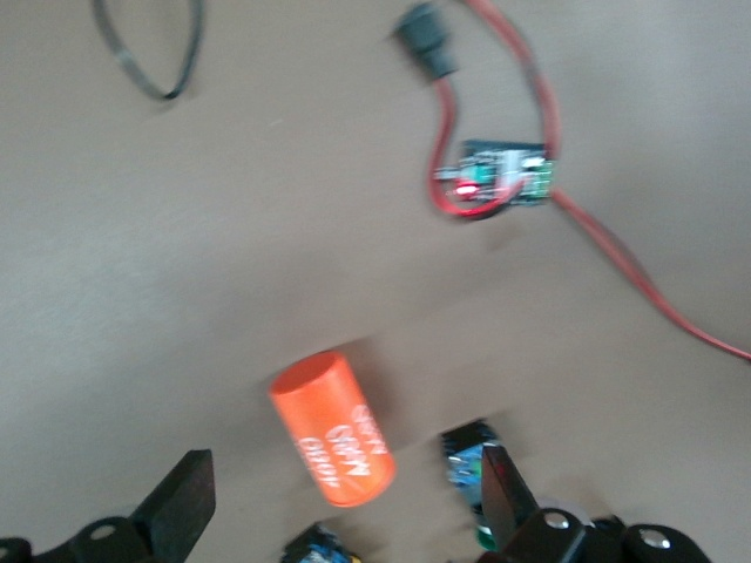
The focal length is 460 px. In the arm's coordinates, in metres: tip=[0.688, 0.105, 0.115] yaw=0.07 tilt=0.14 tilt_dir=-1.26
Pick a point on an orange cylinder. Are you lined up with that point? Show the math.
Orange cylinder: at (317, 395)
Going straight down, the gripper lands at: (355, 342)
Gap right in the picture ≈ -0.021 m
Gap up in the picture ≈ -0.016 m
Picture right, in the arm's axes = (cos(yaw), sin(yaw)) = (cos(0.07), sin(0.07)) = (0.998, 0.070)
Picture up, in the arm's axes = (-sin(yaw), cos(yaw)) = (-0.070, 0.998)
Move = gap right · picture right + gap up · picture up = -0.021 · (0.998, 0.070) + (-0.016) · (-0.070, 0.998) = (-0.020, -0.017) m
New position = tip + move = (0.688, 0.105) + (-0.020, -0.017) = (0.668, 0.088) m
Length of the move = √((-0.020)² + (-0.017)²) = 0.026 m
Lined up (within 0.02 m)? 0.026 ≥ 0.02, so no
